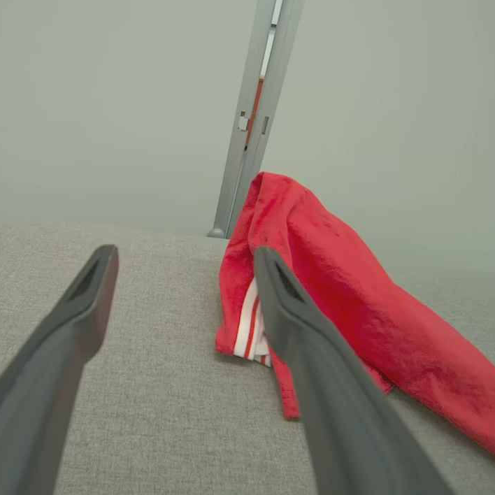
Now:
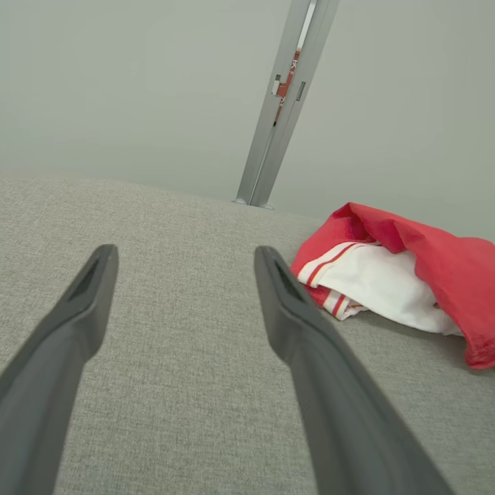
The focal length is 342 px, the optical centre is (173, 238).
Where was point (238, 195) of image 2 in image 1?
[214, 227]
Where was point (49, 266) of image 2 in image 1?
[27, 321]
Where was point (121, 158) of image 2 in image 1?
[98, 197]
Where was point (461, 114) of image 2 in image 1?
[414, 137]
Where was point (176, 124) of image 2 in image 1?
[149, 162]
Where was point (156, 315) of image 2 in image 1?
[133, 363]
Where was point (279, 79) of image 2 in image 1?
[244, 115]
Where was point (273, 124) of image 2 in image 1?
[241, 156]
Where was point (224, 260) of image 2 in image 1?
[197, 300]
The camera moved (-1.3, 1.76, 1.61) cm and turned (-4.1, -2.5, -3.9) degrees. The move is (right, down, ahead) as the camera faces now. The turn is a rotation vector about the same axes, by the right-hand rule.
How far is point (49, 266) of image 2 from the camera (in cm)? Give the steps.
Same point in image 1: (27, 321)
Lens distortion: small
Corrected for the turn = (27, 321) rotated by (4.1, 2.5, 3.9) degrees = (42, 285)
Shift in y = 285 - 266 = 19 px
Pixels from centre = 285 - 238 = 47 px
Depth = (focal length × move down - pixels from centre × move ahead) / shift = (342 × 1.76 - 47 × 1.61) / 19 = (601.92 - 75.67) / 19 = 526.25 / 19 = 27.7 cm
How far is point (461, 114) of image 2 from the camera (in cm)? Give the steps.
Same point in image 1: (414, 137)
Lens distortion: too large to triangulate
Depth ≈ 63.5 cm
